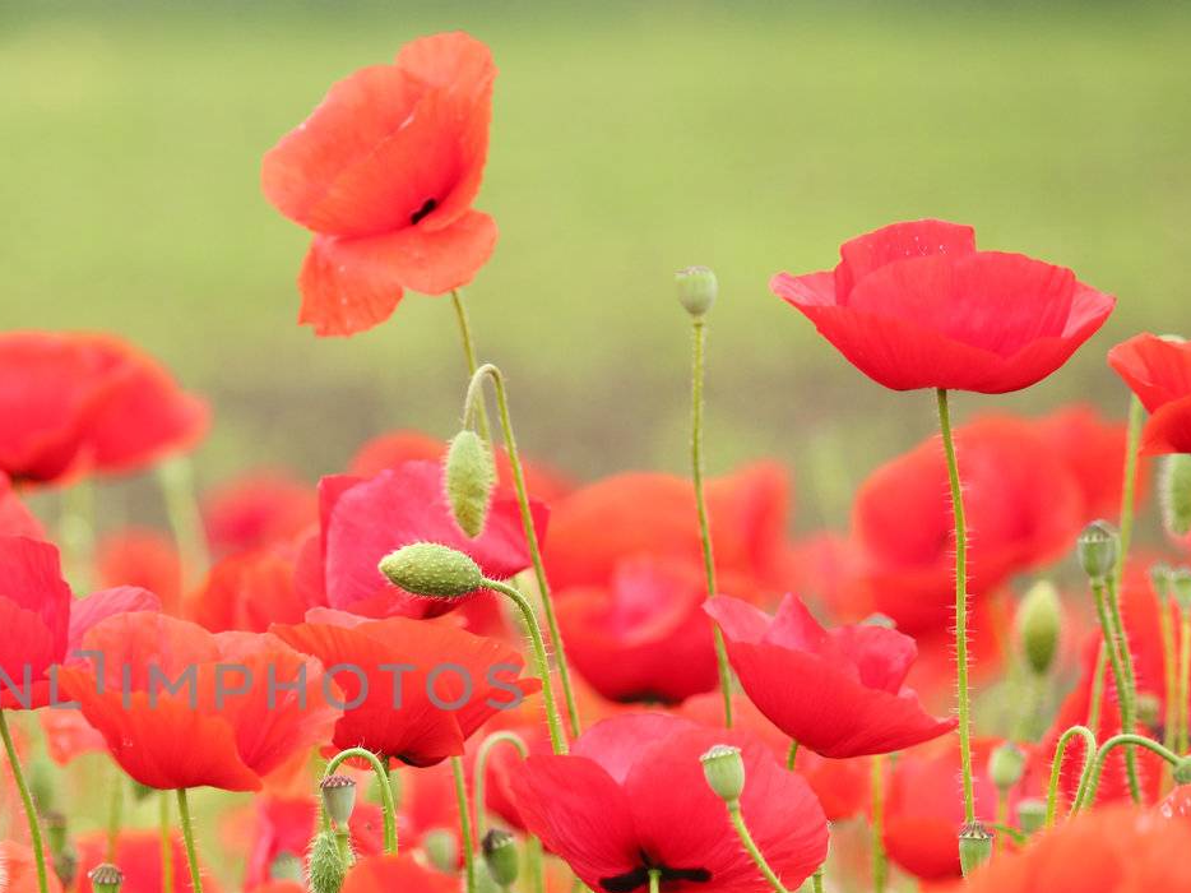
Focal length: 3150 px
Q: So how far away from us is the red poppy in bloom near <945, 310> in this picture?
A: 69.6 cm.
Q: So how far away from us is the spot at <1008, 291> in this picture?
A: 69.5 cm.
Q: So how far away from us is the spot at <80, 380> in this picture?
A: 92.5 cm.
